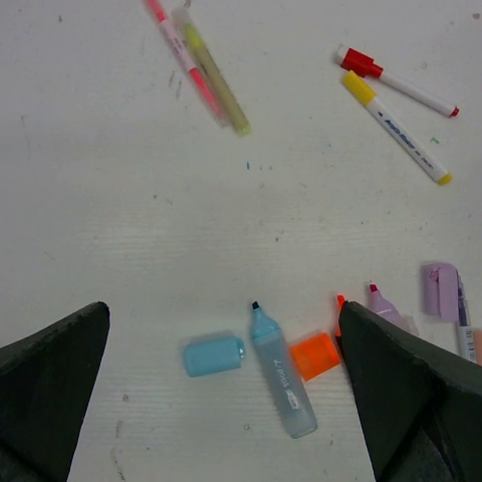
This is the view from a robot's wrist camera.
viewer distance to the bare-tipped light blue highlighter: 28.4 cm
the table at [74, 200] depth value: 30.3 cm
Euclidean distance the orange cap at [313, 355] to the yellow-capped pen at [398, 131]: 19.3 cm
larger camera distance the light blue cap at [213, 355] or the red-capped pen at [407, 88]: The red-capped pen
